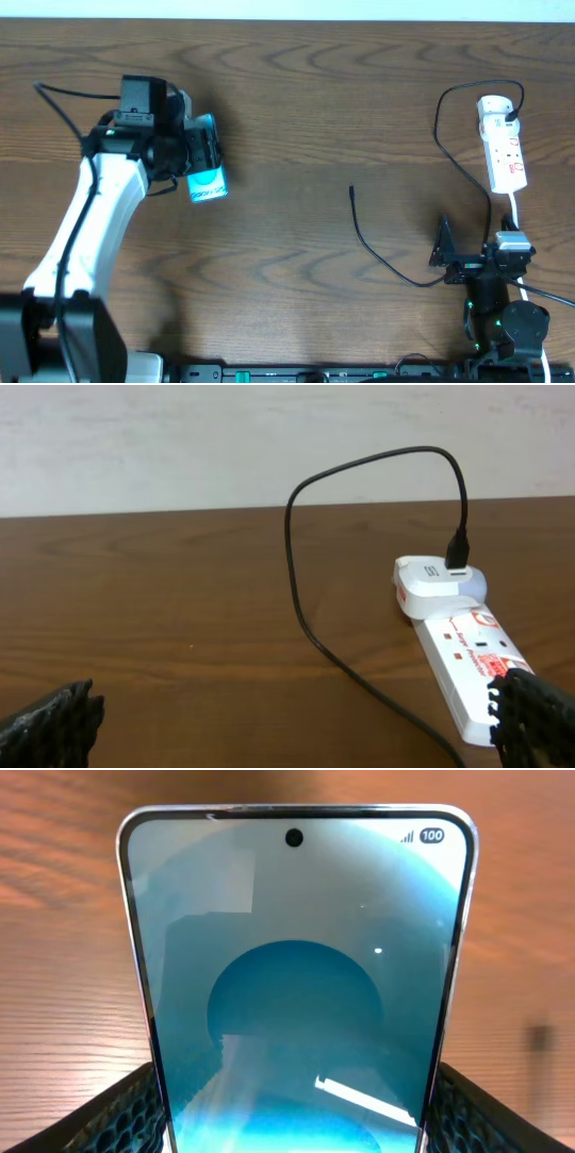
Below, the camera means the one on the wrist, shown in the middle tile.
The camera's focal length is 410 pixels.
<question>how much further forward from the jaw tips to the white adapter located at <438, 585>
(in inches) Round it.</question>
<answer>9 inches.</answer>
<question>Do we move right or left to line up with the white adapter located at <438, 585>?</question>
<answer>Right.</answer>
